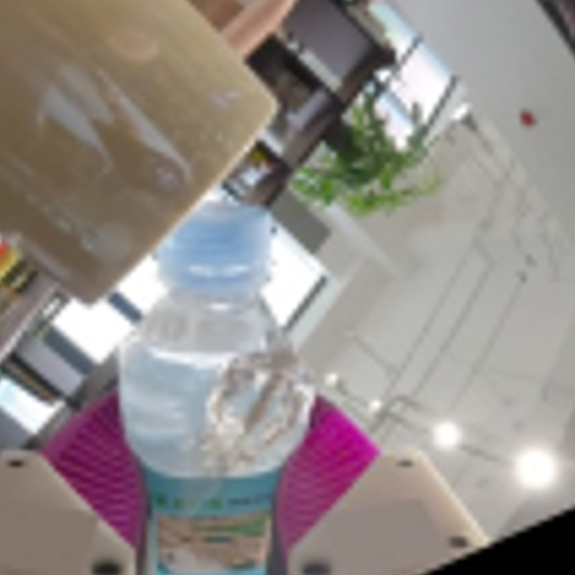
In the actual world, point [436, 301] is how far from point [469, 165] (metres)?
Around 2.447 metres.
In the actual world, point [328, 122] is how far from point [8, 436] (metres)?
Around 1.777 metres.
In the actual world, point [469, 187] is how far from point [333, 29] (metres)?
Around 5.254 metres.
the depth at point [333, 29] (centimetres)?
Around 195.2 centimetres.
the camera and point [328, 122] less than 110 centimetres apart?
No.
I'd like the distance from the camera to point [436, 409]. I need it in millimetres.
Around 4464 millimetres.
